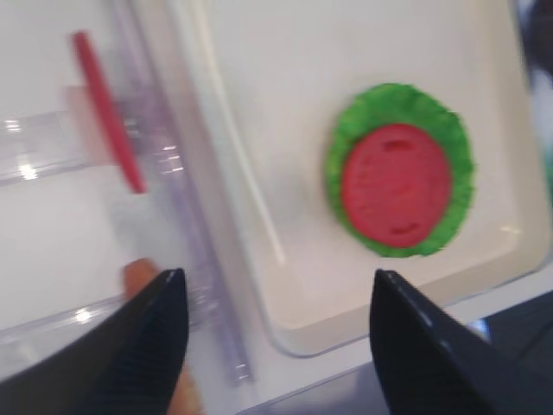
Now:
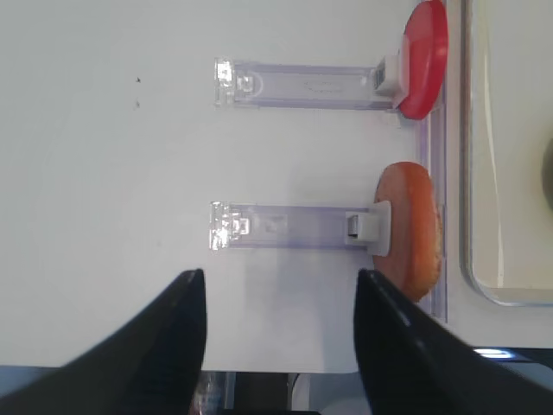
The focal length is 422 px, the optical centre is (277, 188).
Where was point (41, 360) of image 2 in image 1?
out of view
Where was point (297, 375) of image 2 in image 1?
out of view
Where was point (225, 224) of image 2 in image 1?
out of view
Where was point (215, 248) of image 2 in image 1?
out of view
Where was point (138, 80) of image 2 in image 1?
out of view
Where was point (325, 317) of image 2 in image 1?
out of view
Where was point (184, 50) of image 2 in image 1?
out of view
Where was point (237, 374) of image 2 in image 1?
out of view
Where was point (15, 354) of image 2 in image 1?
out of view
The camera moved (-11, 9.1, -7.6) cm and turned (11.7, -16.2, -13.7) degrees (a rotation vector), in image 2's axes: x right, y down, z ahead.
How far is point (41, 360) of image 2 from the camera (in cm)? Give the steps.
Match in image 1: out of view, so can't triangulate
Depth: about 32.2 cm
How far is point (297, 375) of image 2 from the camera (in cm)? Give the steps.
Match in image 1: out of view, so can't triangulate
Depth: about 33.6 cm
